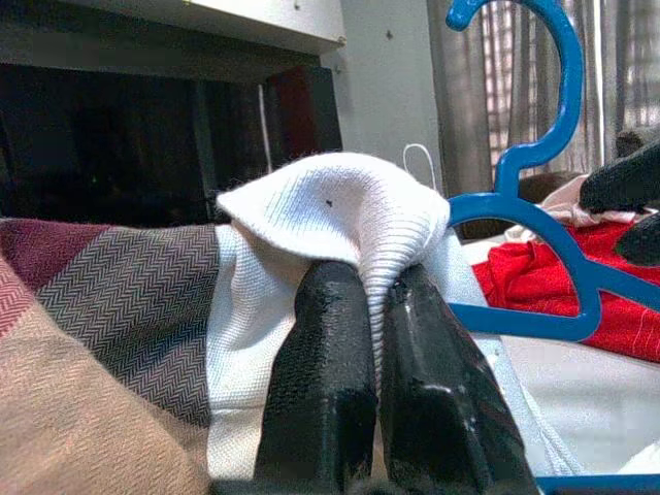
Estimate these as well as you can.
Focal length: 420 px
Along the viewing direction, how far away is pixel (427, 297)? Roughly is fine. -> 3 in
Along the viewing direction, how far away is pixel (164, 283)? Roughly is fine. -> 4 in
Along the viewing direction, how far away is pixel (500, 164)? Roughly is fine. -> 5 in
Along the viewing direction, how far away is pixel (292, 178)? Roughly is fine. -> 4 in
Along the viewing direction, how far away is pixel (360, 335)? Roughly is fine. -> 3 in
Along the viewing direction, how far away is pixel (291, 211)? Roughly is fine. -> 4 in
